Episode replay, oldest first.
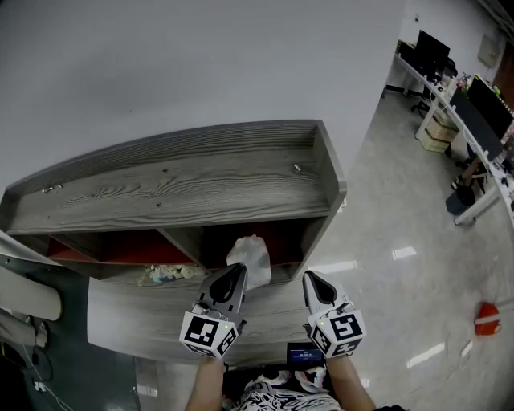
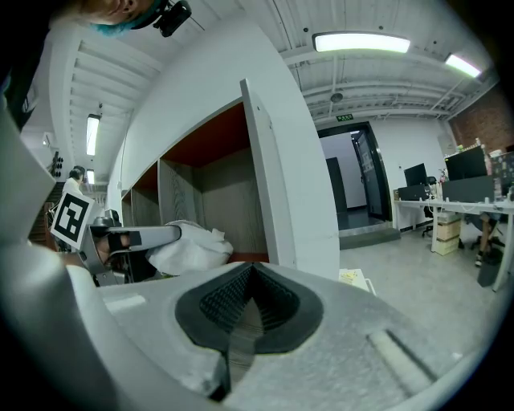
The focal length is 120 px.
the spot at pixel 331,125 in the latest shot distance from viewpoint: 2.163 m
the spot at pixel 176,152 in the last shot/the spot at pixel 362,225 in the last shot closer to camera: The spot at pixel 176,152 in the last shot
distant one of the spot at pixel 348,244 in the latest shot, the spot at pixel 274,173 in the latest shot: The spot at pixel 348,244 in the latest shot
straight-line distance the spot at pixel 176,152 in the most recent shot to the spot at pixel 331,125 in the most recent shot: 3.122 m
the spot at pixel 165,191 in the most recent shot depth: 0.248 m
